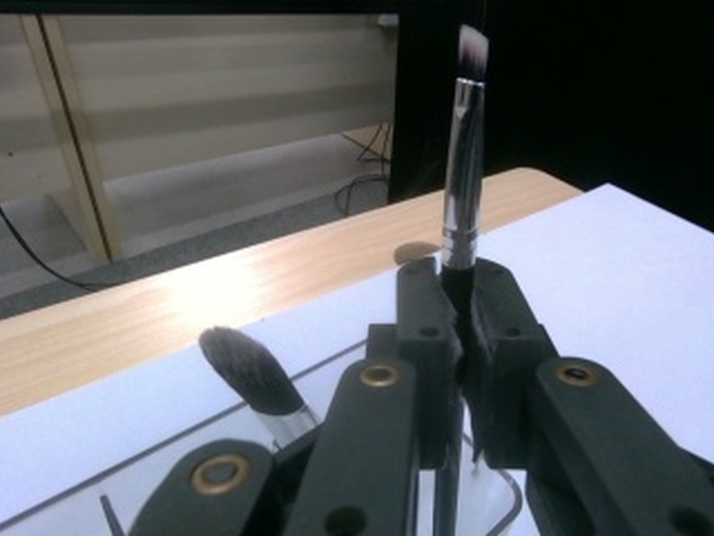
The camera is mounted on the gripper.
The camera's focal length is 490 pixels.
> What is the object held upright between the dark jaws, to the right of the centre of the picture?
It is a slim brush with a shiny silver ferrule.
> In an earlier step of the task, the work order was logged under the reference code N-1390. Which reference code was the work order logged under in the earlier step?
The work order was logged under the reference code N-1390.
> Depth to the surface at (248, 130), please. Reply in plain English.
The surface at (248, 130) lies at roughly 57.2 inches from the camera.
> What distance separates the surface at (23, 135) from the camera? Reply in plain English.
Along the camera's viewing axis, the surface at (23, 135) is 44.4 inches out.
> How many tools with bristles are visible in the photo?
Two tools with bristles are visible.
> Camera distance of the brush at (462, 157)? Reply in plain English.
Looking through the camera, the brush at (462, 157) is about 3.3 inches away.
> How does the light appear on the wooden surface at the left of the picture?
A bright, glaring reflection appears on the wooden surface.
